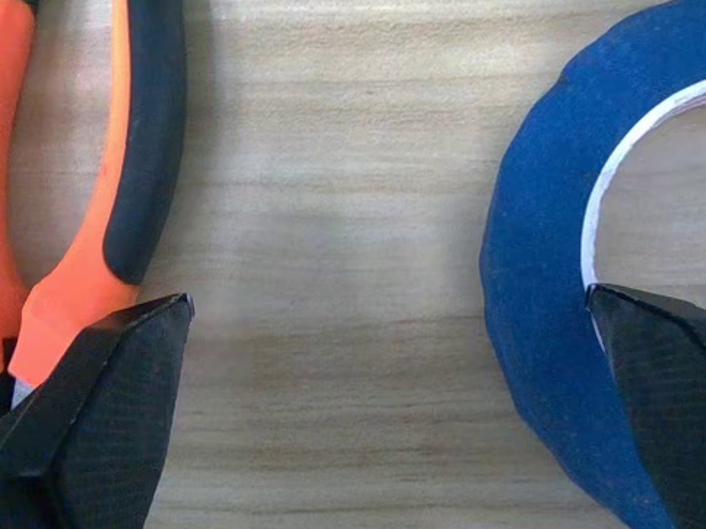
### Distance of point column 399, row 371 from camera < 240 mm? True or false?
true

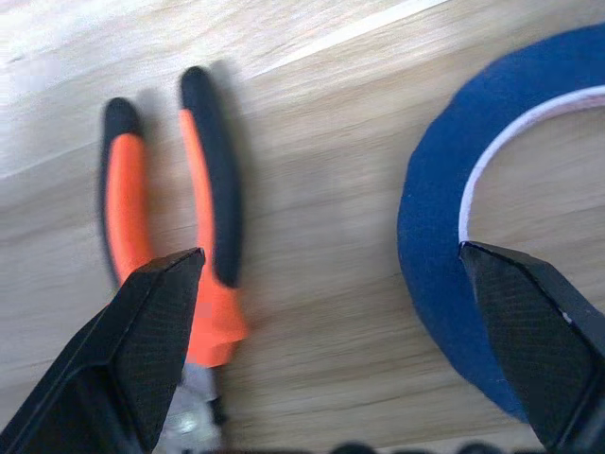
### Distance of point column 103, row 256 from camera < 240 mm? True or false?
true

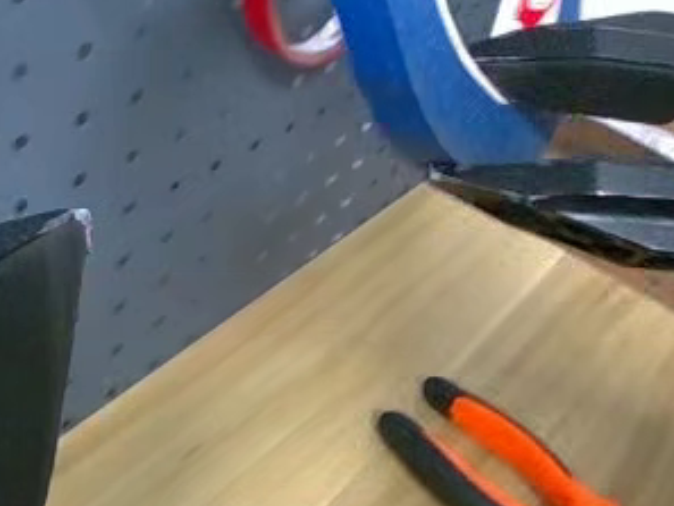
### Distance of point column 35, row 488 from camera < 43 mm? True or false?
false

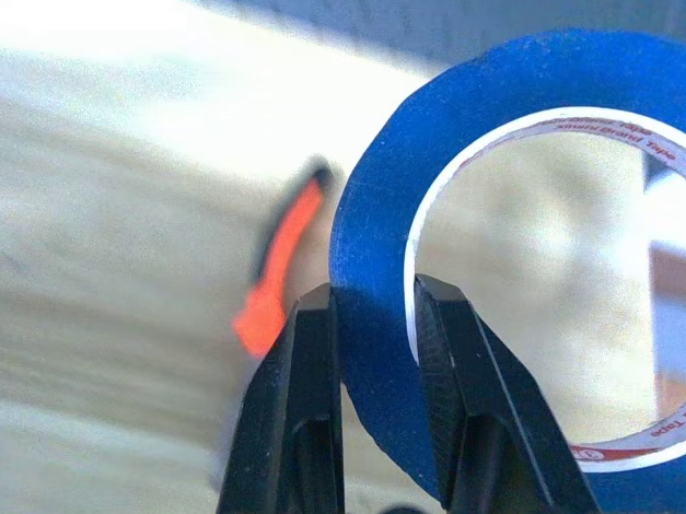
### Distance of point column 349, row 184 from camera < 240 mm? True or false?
true

